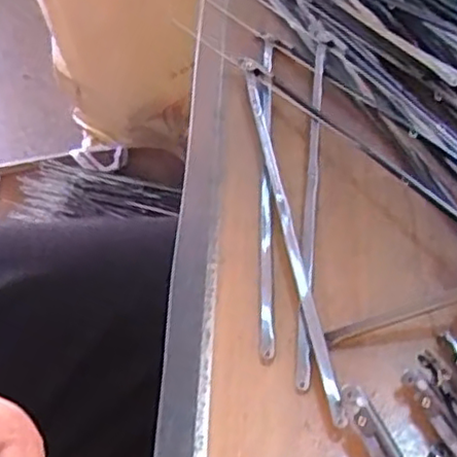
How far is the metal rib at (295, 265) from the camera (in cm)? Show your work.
Opposite edges: (249, 59), (338, 426)
Actual size ≈ 15.5 cm
Size in the image = √((338 - 249)² + (426 - 59)²) = 378 px
Focal length ≈ 670 px
Distance from the camera = focal length · actual size / size in the image = 670 · 15.5 / 378 = 27.5 cm
